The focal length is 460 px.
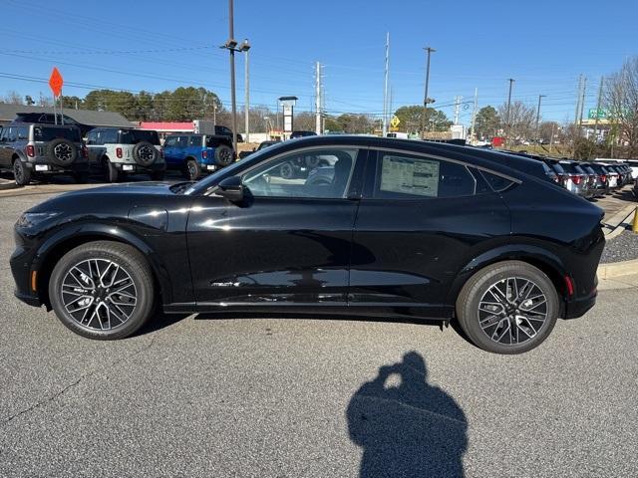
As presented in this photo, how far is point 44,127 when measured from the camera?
46.3 feet

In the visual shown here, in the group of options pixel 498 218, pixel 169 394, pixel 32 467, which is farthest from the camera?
pixel 498 218

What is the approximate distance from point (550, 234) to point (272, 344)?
2.39 m

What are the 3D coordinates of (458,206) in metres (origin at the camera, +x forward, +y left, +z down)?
(3.66, -1.10, -0.26)

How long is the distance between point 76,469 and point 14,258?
2104 millimetres

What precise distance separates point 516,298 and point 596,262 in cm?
76

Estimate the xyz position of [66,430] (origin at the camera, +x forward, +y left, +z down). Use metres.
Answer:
(2.63, 1.44, 1.09)

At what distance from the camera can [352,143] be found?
12.3 feet

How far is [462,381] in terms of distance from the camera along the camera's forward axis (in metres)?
3.32

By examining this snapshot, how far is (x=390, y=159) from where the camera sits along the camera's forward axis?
12.2 feet

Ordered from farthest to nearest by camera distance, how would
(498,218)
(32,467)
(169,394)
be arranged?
(498,218) > (169,394) > (32,467)

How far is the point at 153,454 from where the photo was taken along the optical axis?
8.09 feet

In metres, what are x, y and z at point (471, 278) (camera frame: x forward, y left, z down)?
(3.72, -1.22, 0.32)

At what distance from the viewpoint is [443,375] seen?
3.40 meters

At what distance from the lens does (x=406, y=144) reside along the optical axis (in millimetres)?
3811

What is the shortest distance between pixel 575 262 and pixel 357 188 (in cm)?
186

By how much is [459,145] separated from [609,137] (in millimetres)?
55544

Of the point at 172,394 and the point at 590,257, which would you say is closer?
the point at 172,394

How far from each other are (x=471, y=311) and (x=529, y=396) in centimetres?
80

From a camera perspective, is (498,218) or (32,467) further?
(498,218)

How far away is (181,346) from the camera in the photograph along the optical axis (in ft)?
12.2

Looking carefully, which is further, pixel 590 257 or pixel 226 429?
pixel 590 257

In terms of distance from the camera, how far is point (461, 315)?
379cm
